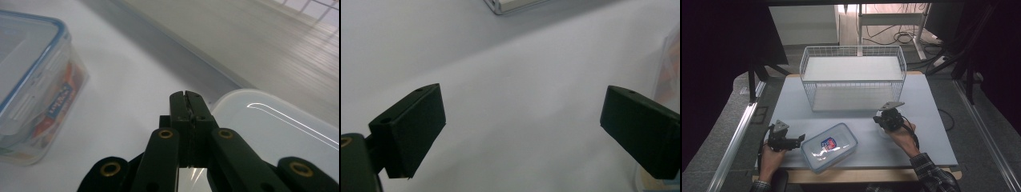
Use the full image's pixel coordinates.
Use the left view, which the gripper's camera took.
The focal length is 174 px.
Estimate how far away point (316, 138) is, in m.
0.16
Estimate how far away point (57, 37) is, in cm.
14.0
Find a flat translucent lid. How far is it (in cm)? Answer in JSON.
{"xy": [276, 132], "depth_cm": 16.5}
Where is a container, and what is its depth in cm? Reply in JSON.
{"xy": [36, 84], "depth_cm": 12.7}
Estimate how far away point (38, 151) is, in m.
0.15
